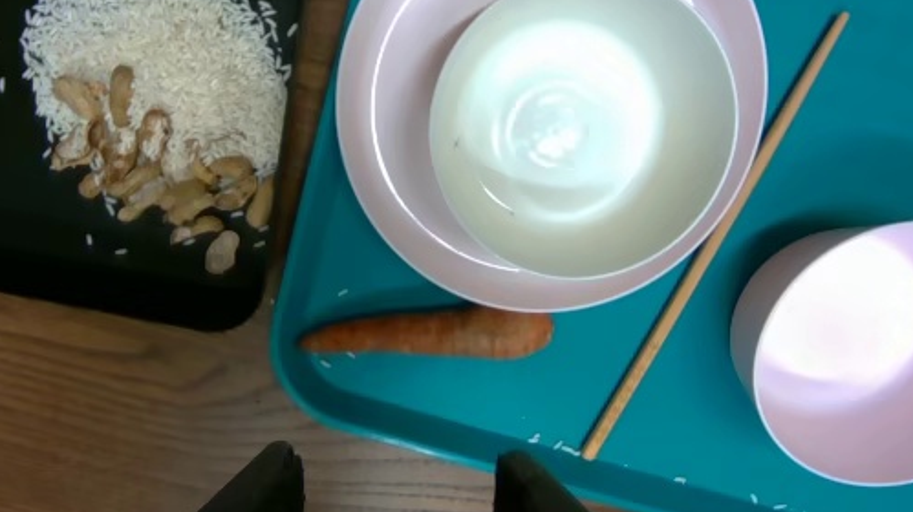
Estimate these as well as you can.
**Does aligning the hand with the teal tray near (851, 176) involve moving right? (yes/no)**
yes

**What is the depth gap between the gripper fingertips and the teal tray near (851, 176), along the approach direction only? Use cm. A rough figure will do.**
20 centimeters

